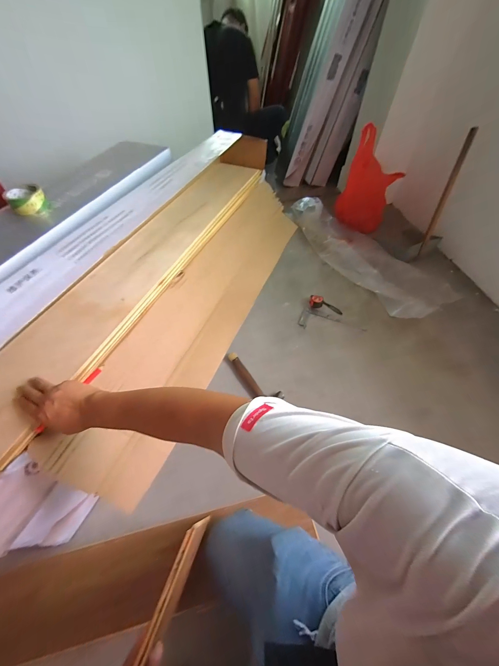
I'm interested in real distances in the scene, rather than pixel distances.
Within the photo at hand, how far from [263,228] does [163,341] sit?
62.8 centimetres

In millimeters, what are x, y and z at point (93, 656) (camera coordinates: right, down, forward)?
(-404, 840, 662)

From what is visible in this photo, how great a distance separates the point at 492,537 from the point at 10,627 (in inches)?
51.94

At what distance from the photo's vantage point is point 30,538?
2.042 ft

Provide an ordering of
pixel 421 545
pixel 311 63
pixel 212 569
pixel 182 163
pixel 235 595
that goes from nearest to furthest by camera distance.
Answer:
pixel 421 545 < pixel 235 595 < pixel 212 569 < pixel 182 163 < pixel 311 63

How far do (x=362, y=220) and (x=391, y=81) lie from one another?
71.3 centimetres

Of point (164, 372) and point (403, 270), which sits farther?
point (403, 270)

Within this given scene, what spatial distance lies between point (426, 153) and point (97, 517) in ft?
7.262

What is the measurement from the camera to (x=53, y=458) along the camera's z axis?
493mm

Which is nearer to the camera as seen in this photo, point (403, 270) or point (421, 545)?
point (421, 545)

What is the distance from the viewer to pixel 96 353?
56.5 centimetres

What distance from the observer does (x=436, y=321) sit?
3.668 ft

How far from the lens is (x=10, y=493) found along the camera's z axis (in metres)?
0.484

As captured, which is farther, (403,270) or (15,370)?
(403,270)

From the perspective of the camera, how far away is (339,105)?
1.469m

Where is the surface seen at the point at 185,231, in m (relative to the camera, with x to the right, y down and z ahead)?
(-0.209, -0.331, 0.828)

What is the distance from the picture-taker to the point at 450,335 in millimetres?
1076

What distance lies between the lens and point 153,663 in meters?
0.383

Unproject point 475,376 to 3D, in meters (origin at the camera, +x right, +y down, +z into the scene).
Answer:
(0.897, 0.173, 1.012)

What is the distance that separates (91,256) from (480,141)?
1.397 m

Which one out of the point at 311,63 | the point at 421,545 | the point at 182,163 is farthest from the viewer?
the point at 311,63

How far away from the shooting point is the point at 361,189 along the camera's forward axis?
1.391 m

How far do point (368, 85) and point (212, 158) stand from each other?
47.28 inches
